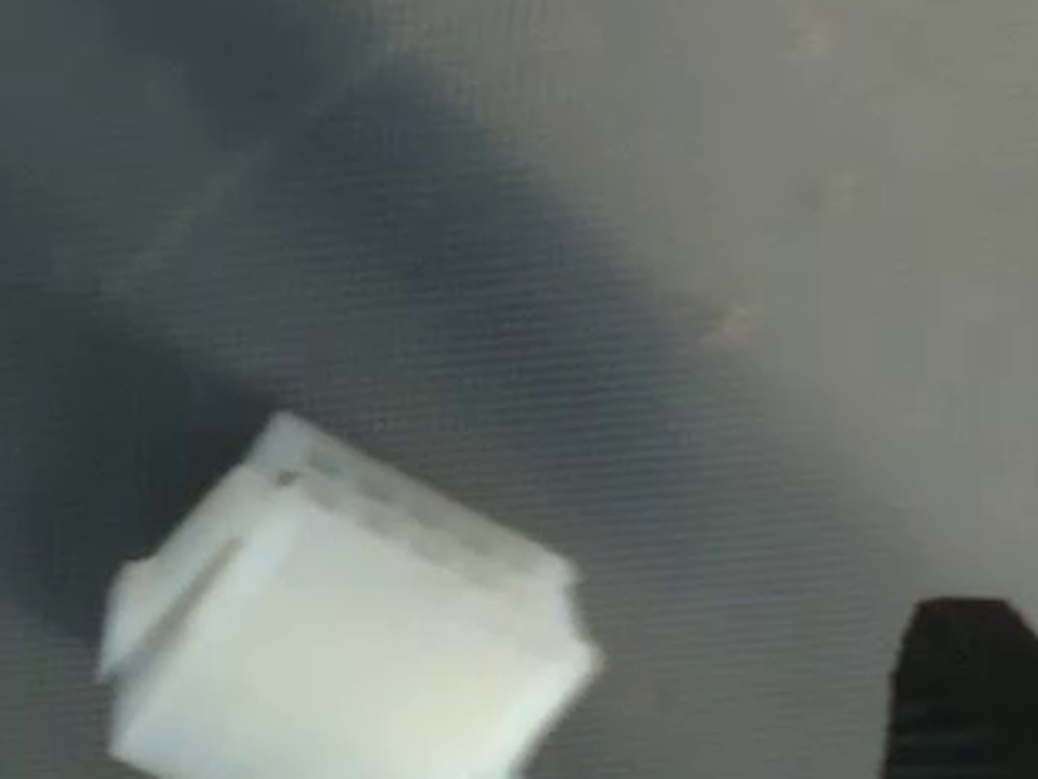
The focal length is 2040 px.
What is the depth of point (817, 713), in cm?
15.1
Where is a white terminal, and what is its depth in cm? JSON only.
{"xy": [348, 649], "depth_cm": 13.4}
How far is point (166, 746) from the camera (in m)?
0.14
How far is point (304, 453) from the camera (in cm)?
13.7
